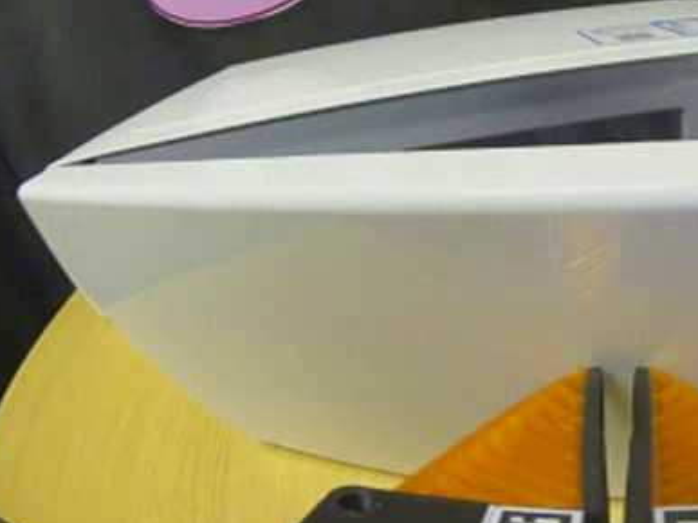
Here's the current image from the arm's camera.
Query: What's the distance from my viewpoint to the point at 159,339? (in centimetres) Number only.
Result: 25.5
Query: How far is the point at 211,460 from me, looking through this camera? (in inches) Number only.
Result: 15.2
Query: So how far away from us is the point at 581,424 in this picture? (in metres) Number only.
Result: 0.116
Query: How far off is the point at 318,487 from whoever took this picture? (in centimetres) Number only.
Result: 34.3
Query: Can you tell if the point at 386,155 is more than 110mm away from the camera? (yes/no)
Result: yes
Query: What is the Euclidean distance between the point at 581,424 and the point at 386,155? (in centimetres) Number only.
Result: 9.2
